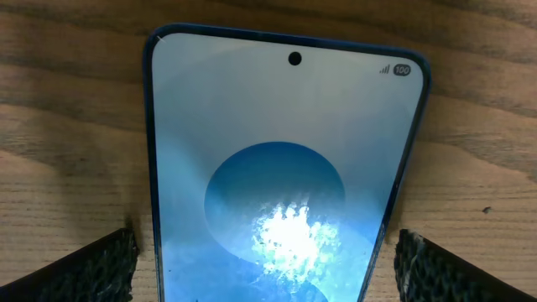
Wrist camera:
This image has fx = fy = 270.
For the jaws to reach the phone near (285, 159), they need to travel 6 mm to the right, 33 mm up and 4 mm forward.
